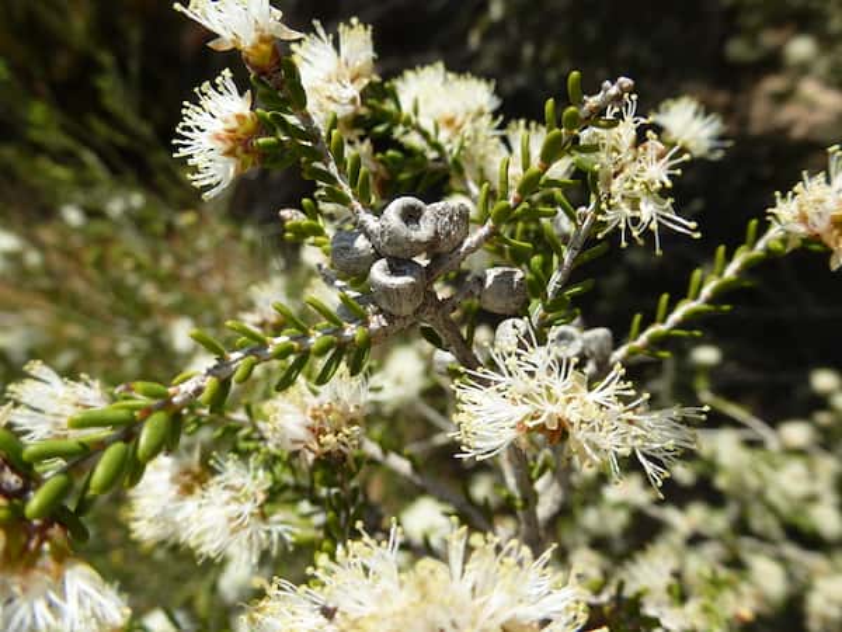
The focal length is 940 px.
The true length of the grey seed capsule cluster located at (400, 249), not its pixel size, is 0.011 m.
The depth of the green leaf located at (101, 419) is 0.065 m.
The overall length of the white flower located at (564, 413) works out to 0.020 m.
